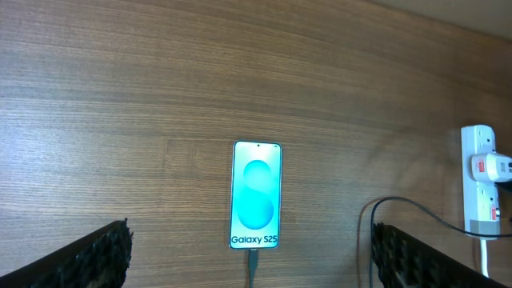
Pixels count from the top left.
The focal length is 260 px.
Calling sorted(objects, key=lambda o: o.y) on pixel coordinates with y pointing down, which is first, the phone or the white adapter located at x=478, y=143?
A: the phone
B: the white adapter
B
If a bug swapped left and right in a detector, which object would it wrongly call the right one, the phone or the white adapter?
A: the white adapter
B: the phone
B
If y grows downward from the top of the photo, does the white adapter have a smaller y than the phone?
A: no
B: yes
B
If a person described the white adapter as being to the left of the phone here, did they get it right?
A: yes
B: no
B
